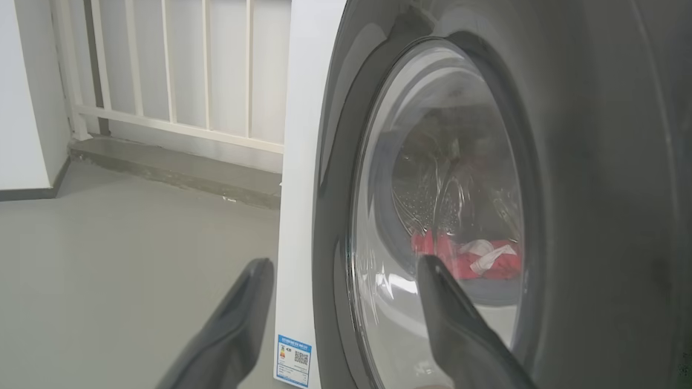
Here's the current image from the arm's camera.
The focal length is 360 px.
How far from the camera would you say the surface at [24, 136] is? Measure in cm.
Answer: Approx. 126.3 centimeters.
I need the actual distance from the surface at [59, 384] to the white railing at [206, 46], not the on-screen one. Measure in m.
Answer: Approx. 1.180 meters.
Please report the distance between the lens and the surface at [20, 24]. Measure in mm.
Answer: Approx. 1182 millimeters.
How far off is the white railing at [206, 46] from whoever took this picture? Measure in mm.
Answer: Approx. 1382 millimeters.
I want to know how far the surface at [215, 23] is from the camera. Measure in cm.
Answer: Approx. 137.6 centimeters.
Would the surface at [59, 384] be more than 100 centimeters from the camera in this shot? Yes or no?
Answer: No.
